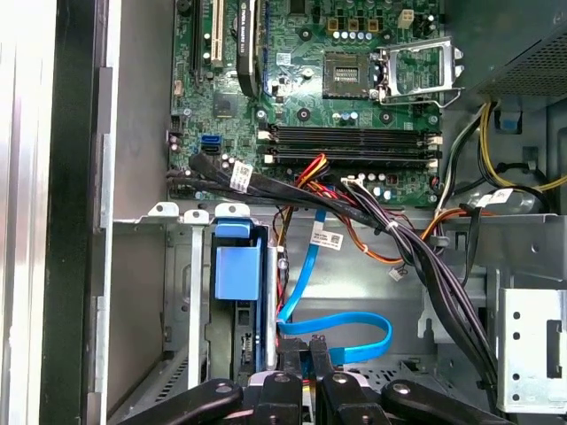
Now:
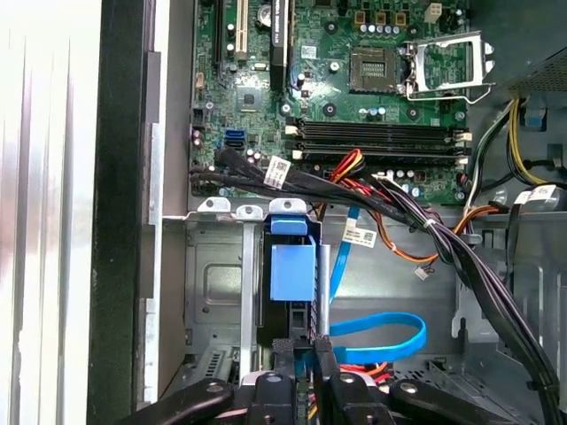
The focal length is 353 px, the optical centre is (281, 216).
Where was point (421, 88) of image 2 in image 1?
[393, 93]
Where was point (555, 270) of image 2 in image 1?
[509, 272]
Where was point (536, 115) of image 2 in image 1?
[511, 118]
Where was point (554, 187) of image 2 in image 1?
[511, 190]
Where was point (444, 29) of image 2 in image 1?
[417, 35]
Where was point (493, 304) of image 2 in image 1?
[445, 305]
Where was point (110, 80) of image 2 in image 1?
[63, 94]
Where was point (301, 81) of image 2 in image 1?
[275, 88]
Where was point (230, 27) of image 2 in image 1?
[207, 36]
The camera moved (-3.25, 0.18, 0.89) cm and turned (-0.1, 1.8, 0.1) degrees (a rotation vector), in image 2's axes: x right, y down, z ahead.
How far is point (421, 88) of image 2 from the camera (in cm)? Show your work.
Match in image 1: (393, 93)
Lens distortion: small
Without the rotation = (393, 93) rotated by (0.1, -1.8, -0.1) degrees = (381, 93)
Parallax in x = 381 - 421 = -40 px
Pixels from centre = 381 - 281 = 100 px
Depth = (focal length · move right - pixels from centre · move ahead) / parallax = (353 · (-3.25) - 100 · 0.89) / (-40) = (-1147.25 - 89) / (-40) = -1236.25 / (-40) = 30.9 cm
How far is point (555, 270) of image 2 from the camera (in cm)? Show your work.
Match in image 1: (509, 272)
Lens distortion: small
Without the rotation = (509, 272) rotated by (0.1, -1.8, -0.1) degrees = (494, 270)
Parallax in x = 494 - 555 = -61 px
Pixels from centre = 494 - 281 = 213 px
Depth = (focal length · move right - pixels from centre · move ahead) / parallax = (353 · (-3.25) - 213 · 0.89) / (-61) = (-1147.25 - 189.57) / (-61) = -1336.82 / (-61) = 21.9 cm
